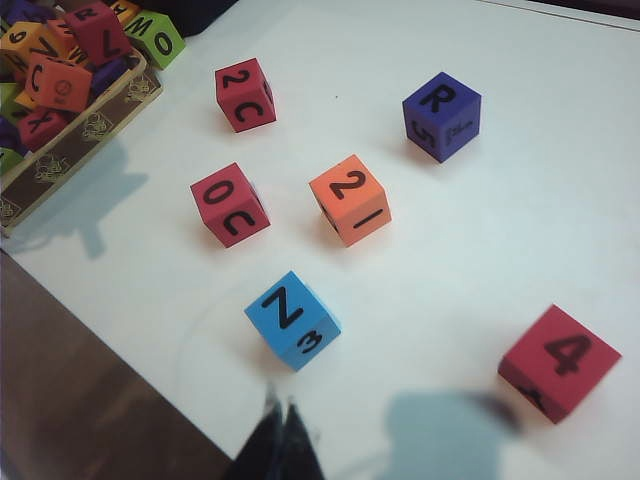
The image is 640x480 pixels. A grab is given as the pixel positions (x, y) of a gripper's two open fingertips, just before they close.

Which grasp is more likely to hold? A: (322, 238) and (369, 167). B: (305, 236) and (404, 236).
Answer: A

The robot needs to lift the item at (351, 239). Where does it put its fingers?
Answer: [[318, 225], [384, 184]]

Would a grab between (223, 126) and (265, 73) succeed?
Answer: Yes

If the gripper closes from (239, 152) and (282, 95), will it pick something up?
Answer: No

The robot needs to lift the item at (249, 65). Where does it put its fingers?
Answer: [[218, 109], [278, 90]]

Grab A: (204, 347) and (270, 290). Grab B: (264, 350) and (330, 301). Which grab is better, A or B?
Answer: B

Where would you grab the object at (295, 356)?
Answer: [[262, 353], [329, 295]]

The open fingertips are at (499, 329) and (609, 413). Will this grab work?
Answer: Yes

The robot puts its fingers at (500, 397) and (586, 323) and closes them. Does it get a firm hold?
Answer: Yes

